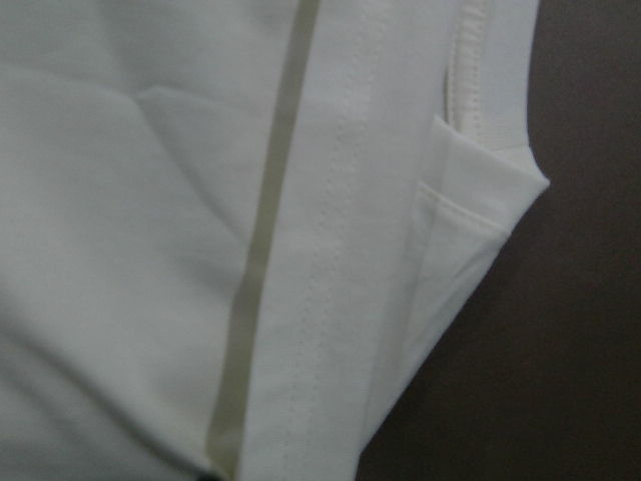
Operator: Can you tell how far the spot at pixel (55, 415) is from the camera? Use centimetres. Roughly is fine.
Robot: About 13 centimetres.
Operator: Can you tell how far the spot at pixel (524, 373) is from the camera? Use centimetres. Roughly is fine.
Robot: About 16 centimetres.
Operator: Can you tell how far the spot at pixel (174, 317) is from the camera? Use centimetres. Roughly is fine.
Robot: About 14 centimetres.
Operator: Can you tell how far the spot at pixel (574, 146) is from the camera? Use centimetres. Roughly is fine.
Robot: About 16 centimetres.
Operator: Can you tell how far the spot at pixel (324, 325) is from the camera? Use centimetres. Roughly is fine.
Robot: About 14 centimetres.
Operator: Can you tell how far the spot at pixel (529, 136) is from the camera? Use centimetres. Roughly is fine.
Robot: About 16 centimetres.
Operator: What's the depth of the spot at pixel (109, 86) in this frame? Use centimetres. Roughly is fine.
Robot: About 13 centimetres.
